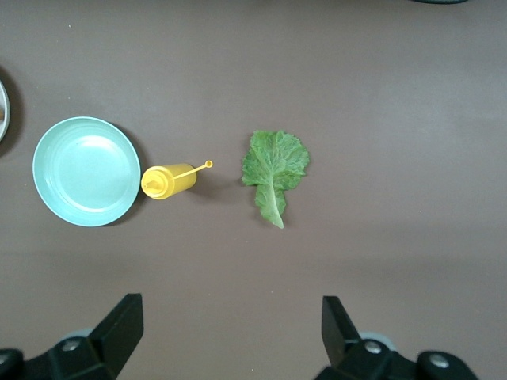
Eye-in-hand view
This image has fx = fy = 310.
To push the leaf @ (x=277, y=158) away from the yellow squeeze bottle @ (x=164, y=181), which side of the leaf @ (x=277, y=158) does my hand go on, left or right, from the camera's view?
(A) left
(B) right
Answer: A
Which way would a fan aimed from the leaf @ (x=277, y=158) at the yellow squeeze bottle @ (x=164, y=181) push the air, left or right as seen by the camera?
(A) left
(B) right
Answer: A
